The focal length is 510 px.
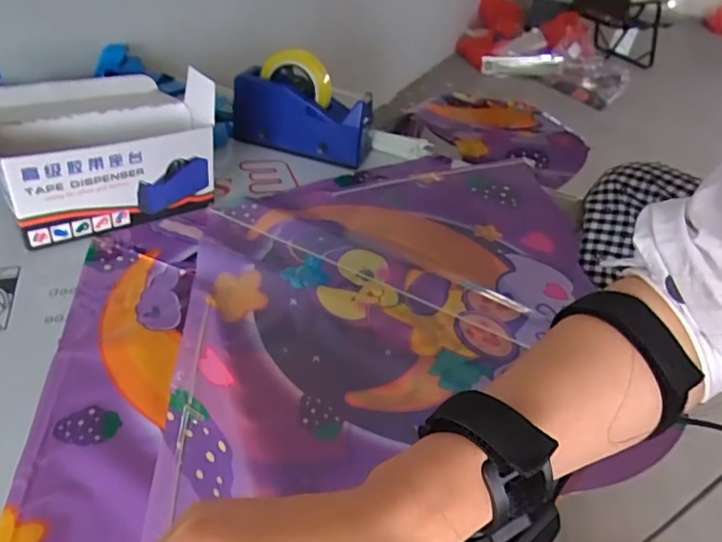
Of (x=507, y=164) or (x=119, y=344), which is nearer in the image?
(x=119, y=344)

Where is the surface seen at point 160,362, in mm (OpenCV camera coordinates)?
(-170, 78, 422)

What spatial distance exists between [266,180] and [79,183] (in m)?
0.26

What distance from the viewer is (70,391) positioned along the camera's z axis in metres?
0.39

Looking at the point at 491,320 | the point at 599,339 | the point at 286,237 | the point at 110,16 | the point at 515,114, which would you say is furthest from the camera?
the point at 515,114

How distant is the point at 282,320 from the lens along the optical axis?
484mm

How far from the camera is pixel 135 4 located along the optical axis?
0.96 meters

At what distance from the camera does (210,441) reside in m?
0.34

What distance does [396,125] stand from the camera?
1101mm

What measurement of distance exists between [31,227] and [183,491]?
13.91 inches

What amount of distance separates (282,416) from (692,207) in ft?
0.99

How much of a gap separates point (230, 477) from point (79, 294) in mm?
255

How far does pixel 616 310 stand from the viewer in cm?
27.8

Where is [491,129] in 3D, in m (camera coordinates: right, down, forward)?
(0.265, -0.289, 1.062)

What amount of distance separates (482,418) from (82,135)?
1.777 feet

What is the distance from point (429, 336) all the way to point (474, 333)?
0.156 ft

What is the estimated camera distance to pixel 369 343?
0.47 m

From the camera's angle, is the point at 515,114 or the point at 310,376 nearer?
the point at 310,376

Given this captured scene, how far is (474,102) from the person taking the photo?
117.3 cm

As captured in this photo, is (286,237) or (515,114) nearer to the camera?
(286,237)

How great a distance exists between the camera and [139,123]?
59.5 cm

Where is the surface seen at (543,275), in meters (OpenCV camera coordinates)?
(0.211, 0.006, 0.605)

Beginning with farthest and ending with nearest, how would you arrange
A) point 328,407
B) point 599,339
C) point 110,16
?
1. point 110,16
2. point 328,407
3. point 599,339
